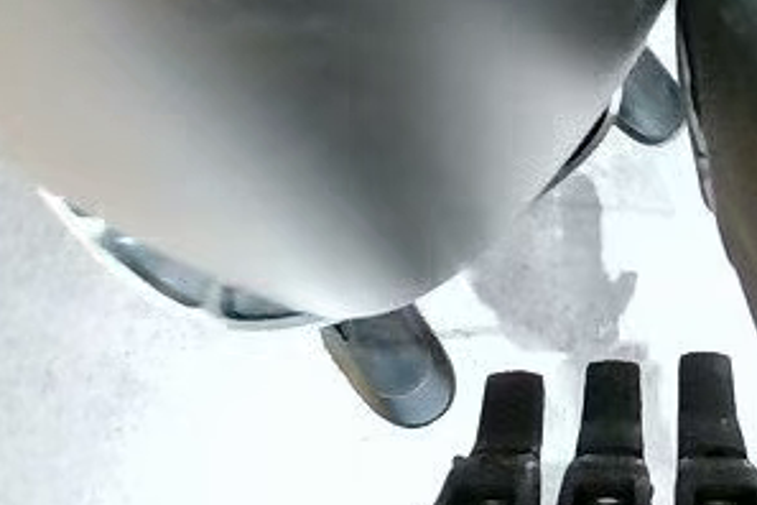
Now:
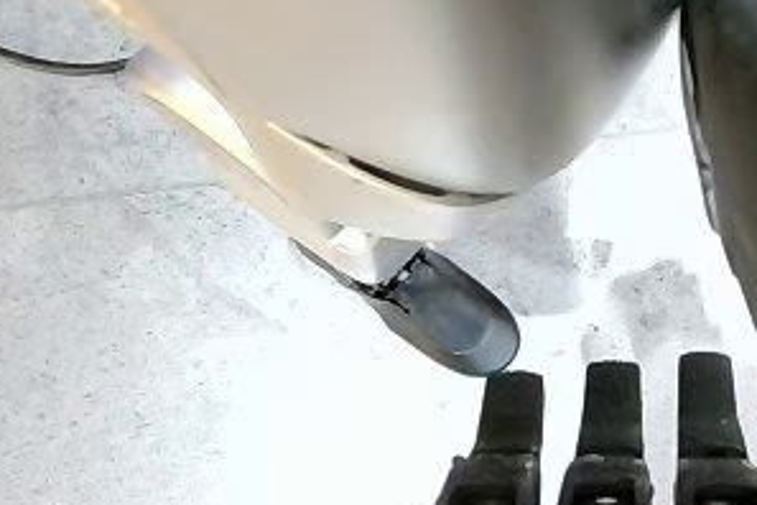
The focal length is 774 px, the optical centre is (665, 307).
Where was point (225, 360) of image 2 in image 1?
[156, 341]
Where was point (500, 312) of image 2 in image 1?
[440, 361]
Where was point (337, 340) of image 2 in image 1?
[276, 348]
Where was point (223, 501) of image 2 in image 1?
[107, 484]
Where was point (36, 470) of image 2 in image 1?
out of view
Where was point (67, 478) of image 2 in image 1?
out of view
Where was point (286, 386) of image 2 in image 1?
[210, 382]
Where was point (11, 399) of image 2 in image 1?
out of view
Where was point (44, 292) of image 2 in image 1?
out of view
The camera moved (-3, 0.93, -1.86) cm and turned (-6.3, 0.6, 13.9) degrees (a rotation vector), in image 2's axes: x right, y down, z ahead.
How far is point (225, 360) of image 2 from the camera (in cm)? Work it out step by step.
Match in image 1: (156, 341)
Lens distortion: small
Without the rotation = (156, 341) rotated by (6.3, -0.6, -13.9) degrees = (161, 379)
Disparity in x = 161 - 225 = -64 px
Pixels from centre = 161 - 665 = -504 px
Depth = (focal length · move right - pixels from centre · move ahead) / disparity = (774 · (-3) - (-504) · (-1.86)) / (-64) = (-2322 - 937.44) / (-64) = -3259.44 / (-64) = 50.9 cm
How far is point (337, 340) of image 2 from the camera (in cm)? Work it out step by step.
Match in image 1: (276, 348)
Lens distortion: small
Without the rotation = (276, 348) rotated by (6.3, -0.6, -13.9) degrees = (279, 357)
Disparity in x = 279 - 337 = -58 px
Pixels from centre = 279 - 665 = -386 px
Depth = (focal length · move right - pixels from centre · move ahead) / disparity = (774 · (-3) - (-386) · (-1.86)) / (-58) = (-2322 - 717.96) / (-58) = -3039.96 / (-58) = 52.4 cm
